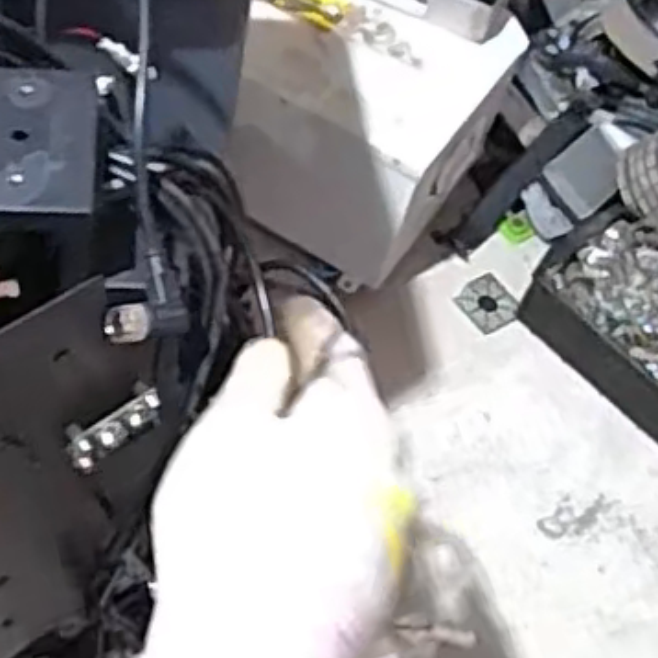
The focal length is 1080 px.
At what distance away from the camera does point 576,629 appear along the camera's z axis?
100.4cm

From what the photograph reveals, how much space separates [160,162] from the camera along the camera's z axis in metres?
0.448

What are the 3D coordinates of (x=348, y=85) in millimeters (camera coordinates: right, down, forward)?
(20, -245, 1084)

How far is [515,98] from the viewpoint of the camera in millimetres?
1293

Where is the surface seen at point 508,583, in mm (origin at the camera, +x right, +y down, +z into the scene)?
(150, 216, 1013)

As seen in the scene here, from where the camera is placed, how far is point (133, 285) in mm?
435

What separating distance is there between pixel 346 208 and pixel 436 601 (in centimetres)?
36.1

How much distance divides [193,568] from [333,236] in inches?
29.42

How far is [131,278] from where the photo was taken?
0.435 metres

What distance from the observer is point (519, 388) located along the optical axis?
1.153 m

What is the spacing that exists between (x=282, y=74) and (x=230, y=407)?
0.717 metres

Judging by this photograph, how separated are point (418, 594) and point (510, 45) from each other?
561 mm

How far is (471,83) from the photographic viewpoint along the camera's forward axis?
3.597 ft

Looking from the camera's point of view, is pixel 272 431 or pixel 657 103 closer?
pixel 272 431

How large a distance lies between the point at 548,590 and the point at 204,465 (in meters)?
0.709

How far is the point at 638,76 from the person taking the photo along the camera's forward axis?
1338mm

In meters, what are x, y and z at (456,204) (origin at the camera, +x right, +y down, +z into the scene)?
(0.143, -0.142, 1.251)

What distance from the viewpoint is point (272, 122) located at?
1.060 metres

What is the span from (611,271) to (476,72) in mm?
246
